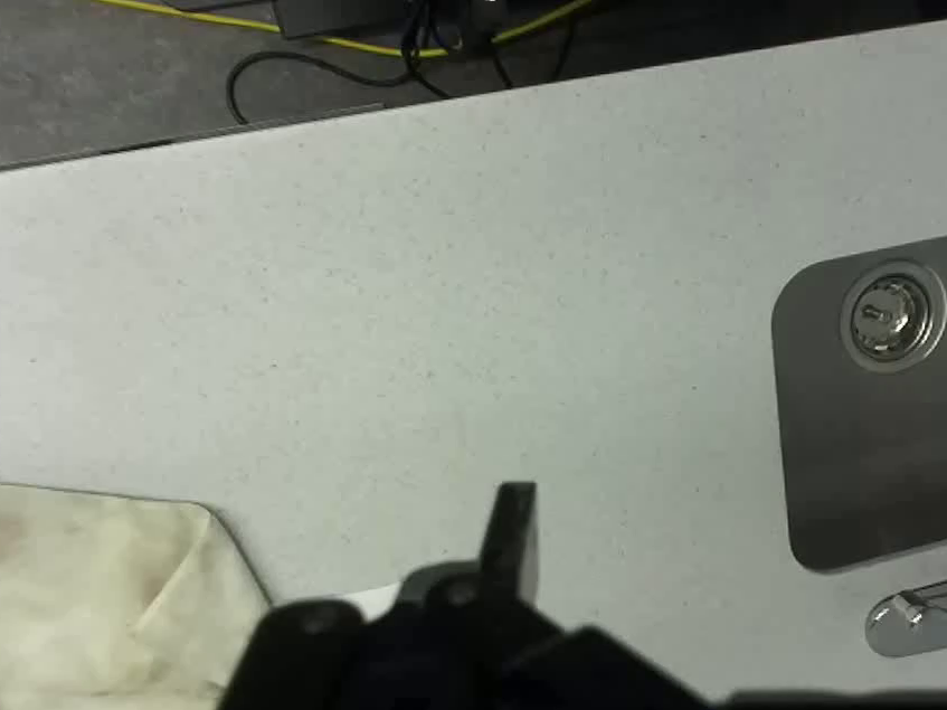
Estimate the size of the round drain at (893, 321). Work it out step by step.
Real size: about 10.9 cm
Opposite edges: (893, 261), (893, 371)
Size in pixels = 371 - 261 = 110 px
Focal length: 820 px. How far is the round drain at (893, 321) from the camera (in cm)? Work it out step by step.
Depth = focal length * real size / size in pixels = 820 * 10.9 / 110 = 81.3 cm
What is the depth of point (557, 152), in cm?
54.6
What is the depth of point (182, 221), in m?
0.52
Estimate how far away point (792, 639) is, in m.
0.70
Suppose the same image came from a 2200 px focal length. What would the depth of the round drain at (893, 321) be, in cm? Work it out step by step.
Depth = focal length * real size / size in pixels = 2200 * 10.9 / 110 = 218.0 cm
